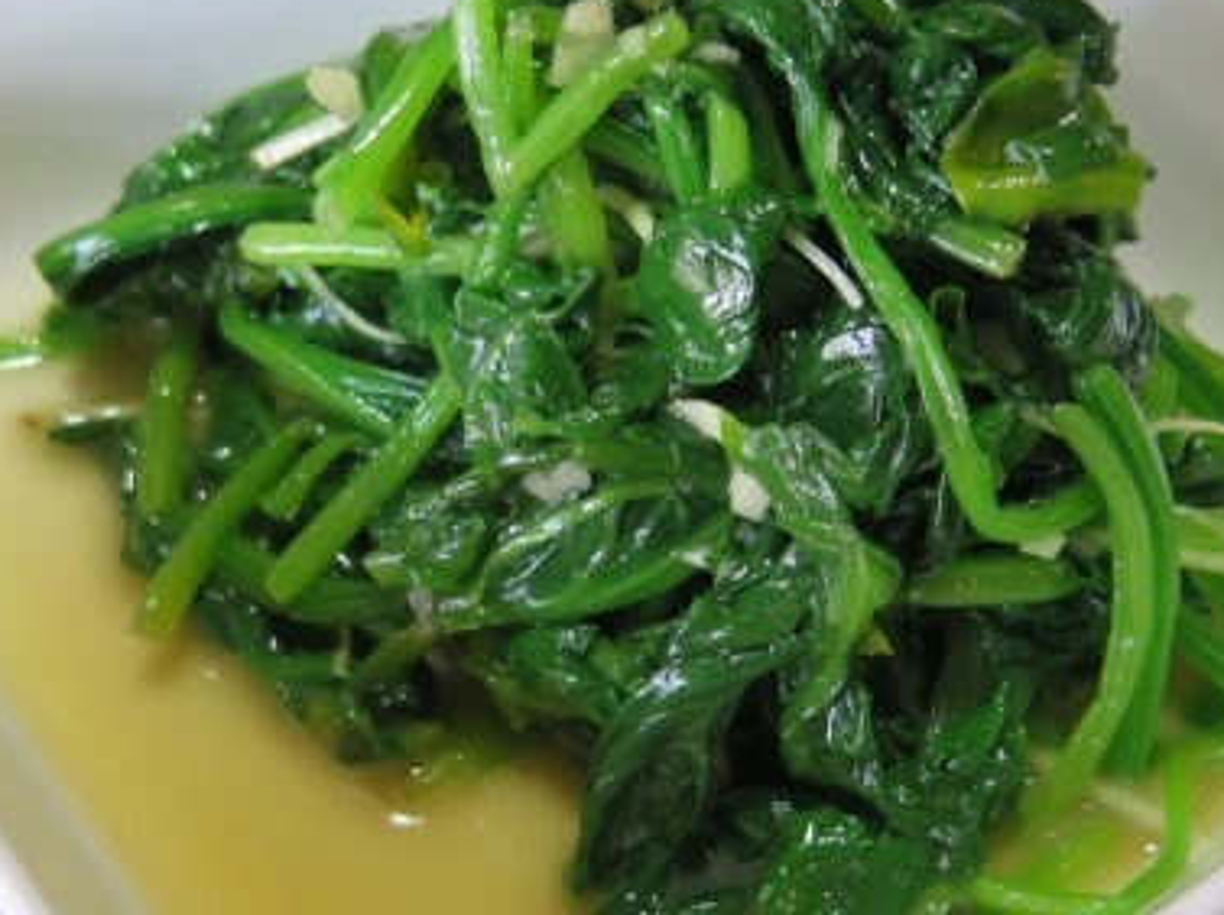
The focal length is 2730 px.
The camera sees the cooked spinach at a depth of 0.28 metres.
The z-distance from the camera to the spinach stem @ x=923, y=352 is 0.28 metres.
